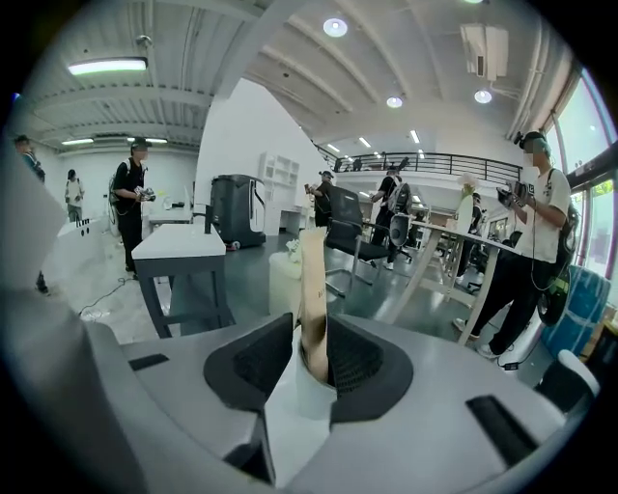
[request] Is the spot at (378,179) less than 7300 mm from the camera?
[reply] yep
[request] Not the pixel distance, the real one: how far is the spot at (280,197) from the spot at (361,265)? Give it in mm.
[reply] about 2482 mm
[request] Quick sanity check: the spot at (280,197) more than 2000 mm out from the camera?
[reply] yep
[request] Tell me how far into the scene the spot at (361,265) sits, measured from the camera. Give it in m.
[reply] about 2.211 m
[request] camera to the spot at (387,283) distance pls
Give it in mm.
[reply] about 1657 mm
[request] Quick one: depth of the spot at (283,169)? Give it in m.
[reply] about 3.284 m
